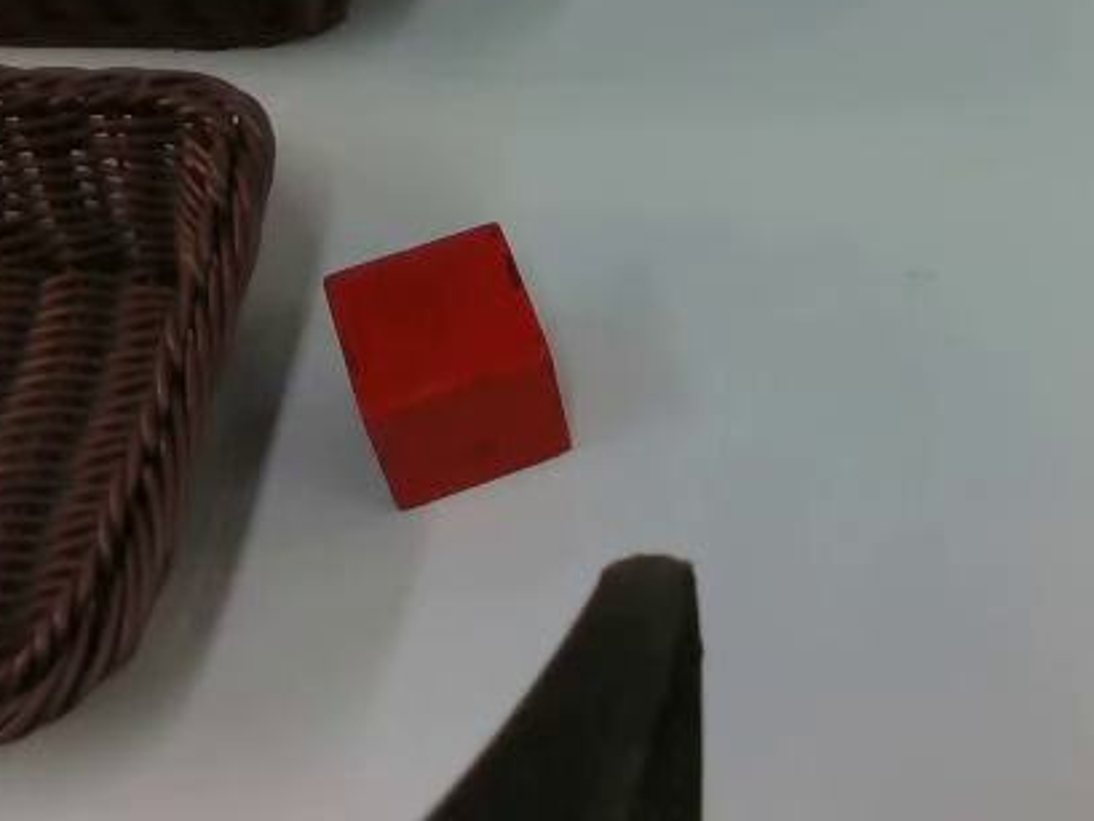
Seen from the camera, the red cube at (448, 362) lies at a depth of 16.2 inches.
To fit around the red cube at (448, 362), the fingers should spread 1.9 inches.
